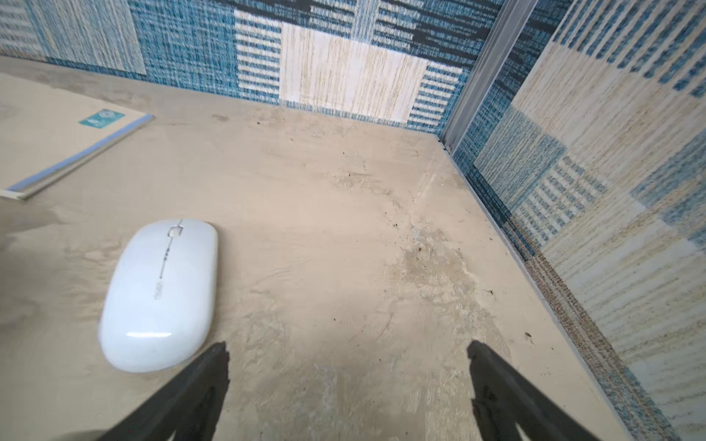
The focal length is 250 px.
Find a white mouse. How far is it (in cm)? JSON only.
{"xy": [158, 309], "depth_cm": 15.1}
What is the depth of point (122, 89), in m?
0.356
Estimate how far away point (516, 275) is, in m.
0.288
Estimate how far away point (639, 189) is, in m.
0.252
